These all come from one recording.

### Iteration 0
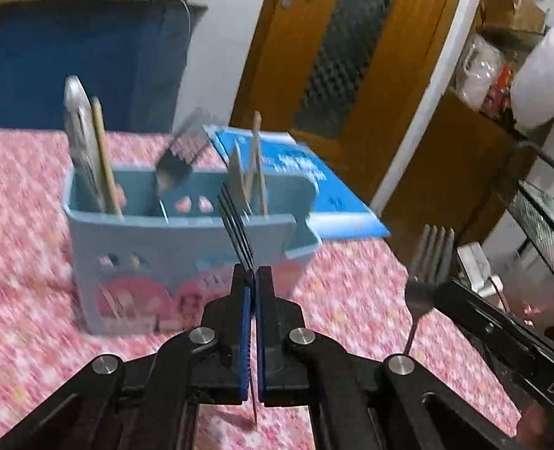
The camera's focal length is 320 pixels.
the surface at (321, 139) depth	150.0 cm
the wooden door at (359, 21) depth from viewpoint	114.2 cm

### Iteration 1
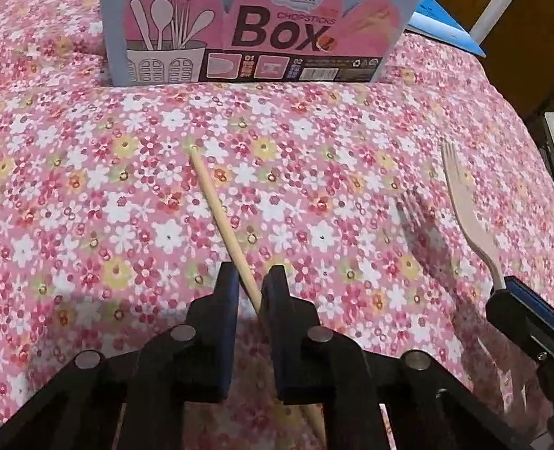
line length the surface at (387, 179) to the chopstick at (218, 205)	9.2 cm
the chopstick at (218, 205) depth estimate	13.3 cm
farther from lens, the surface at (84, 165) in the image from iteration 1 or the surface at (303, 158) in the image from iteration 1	The surface at (303, 158) in the image from iteration 1
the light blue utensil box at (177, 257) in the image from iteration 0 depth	18.3 cm
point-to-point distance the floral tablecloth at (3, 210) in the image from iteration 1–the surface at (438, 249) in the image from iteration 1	22.1 cm
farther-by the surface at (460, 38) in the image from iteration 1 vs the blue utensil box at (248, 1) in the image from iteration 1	15.9 cm
